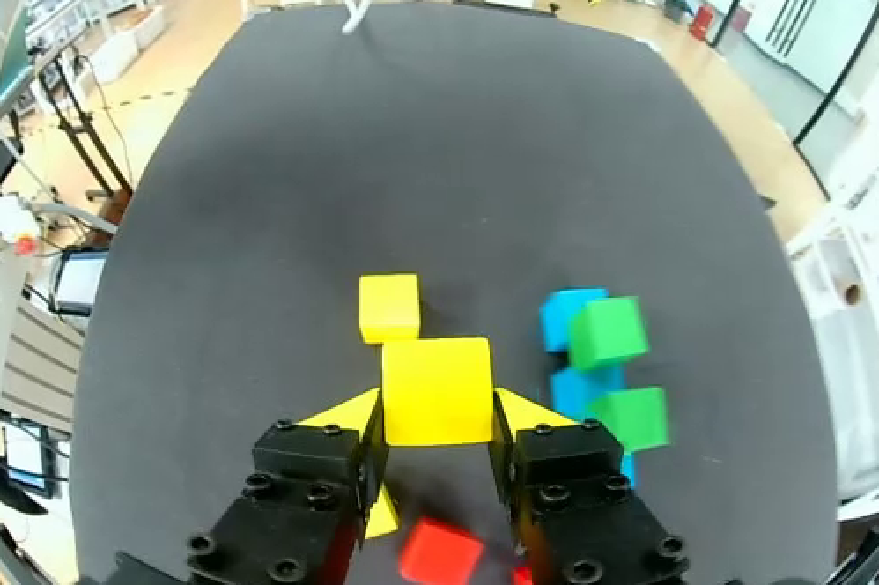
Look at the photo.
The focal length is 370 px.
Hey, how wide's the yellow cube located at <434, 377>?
3.3cm

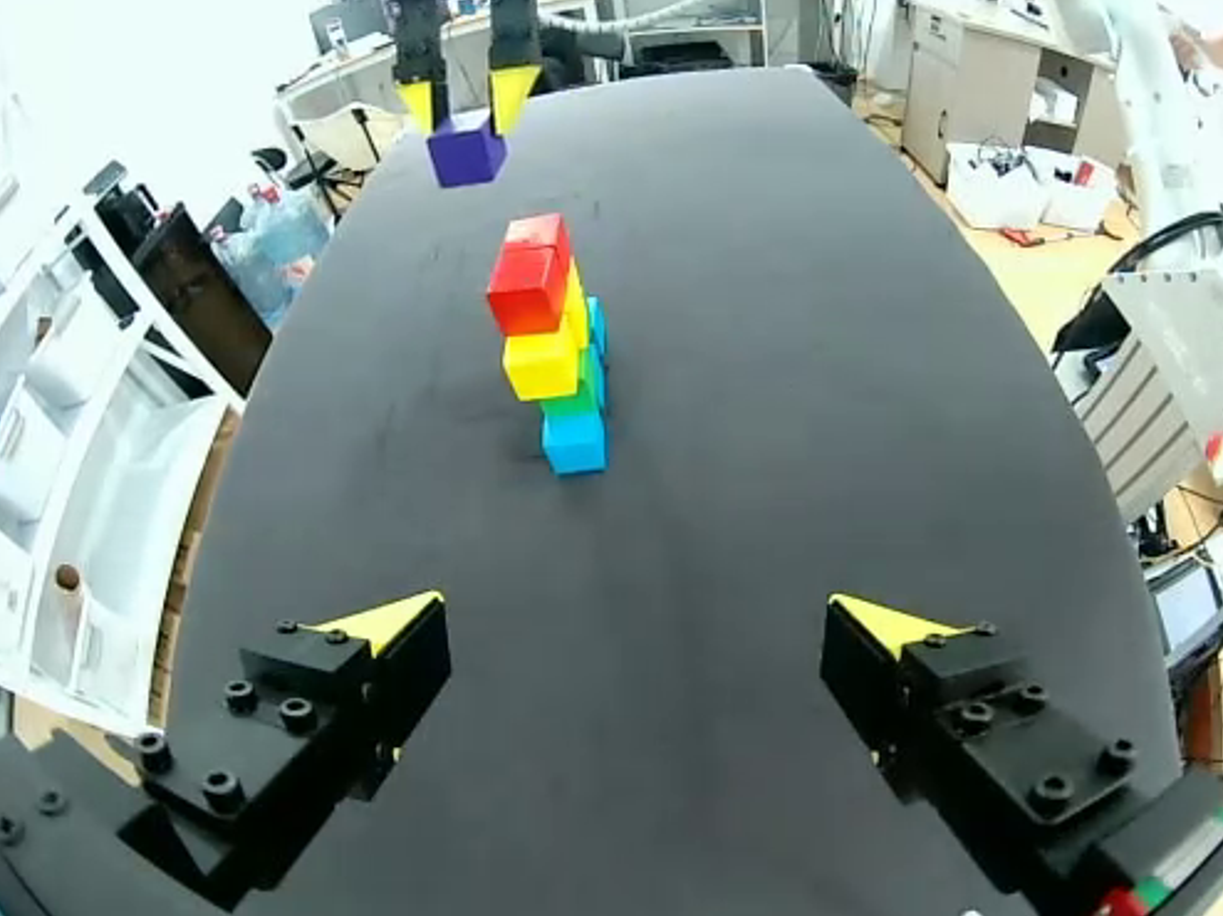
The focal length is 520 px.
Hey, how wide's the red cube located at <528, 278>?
3.6cm

